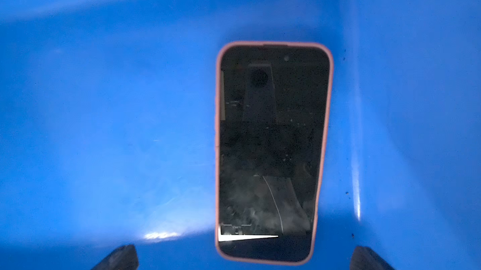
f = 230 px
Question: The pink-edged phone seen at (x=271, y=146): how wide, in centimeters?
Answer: Roughly 7.7 cm

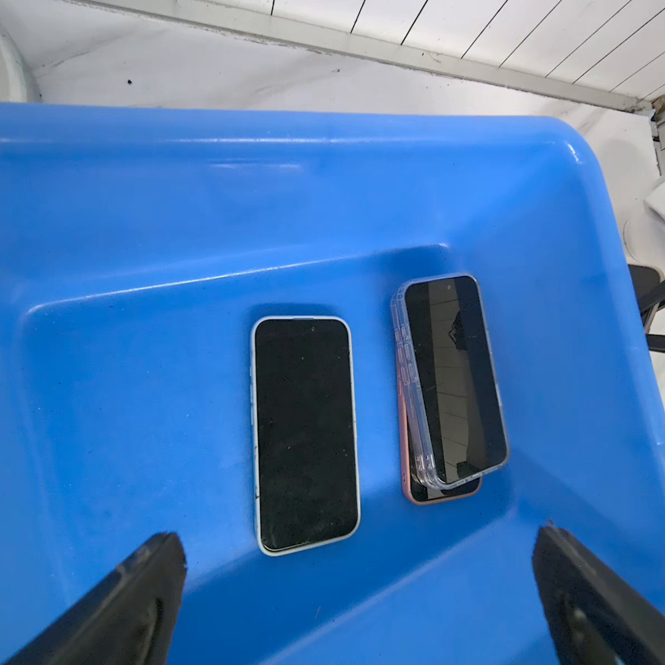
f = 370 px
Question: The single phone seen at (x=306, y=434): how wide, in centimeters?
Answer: Roughly 7.5 cm

